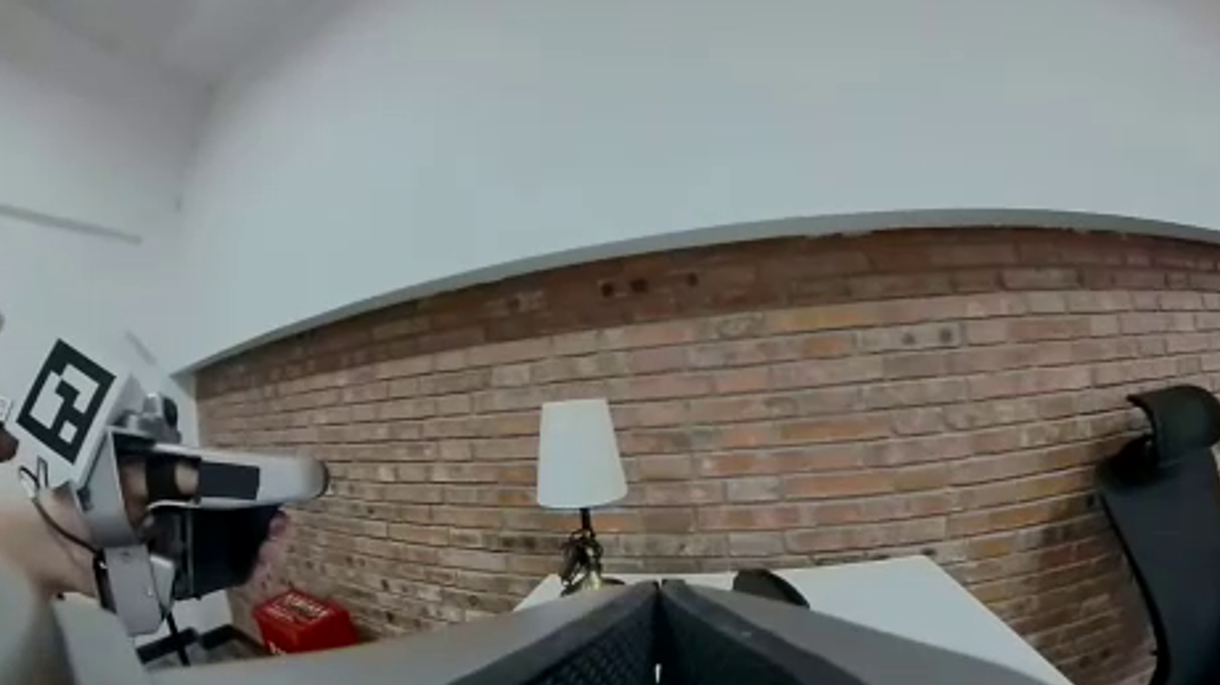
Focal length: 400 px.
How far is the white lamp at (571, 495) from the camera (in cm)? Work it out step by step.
Real size ≈ 14.0 cm
Edges: (538, 495), (623, 495)
Apparent size = 623 − 538 = 85 px
Depth = focal length × real size ÷ apparent size = 400 × 14.0 ÷ 85 = 65.9 cm
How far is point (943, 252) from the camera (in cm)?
74.7
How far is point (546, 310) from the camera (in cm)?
91.9
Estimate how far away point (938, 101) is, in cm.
62.3
